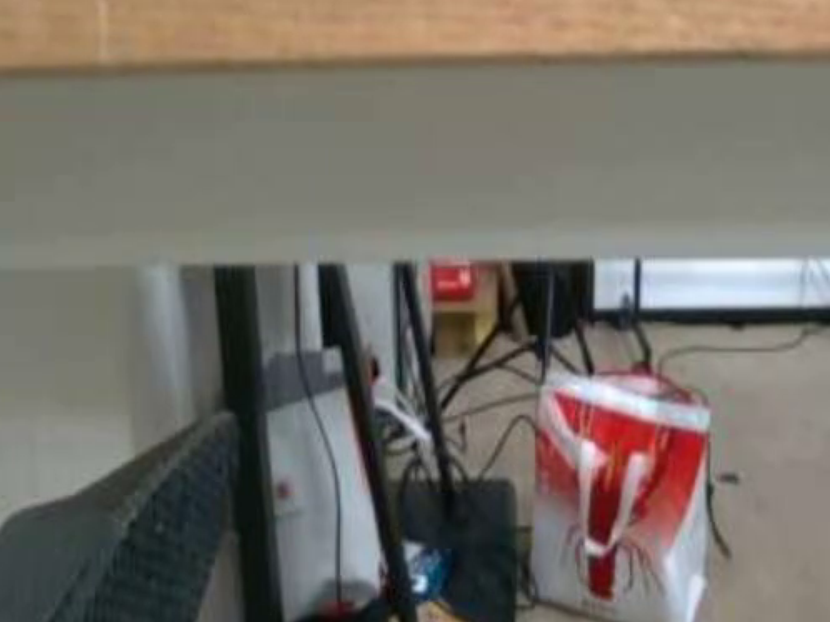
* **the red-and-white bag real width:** 0.29 m.
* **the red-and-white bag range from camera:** 1.33 m.
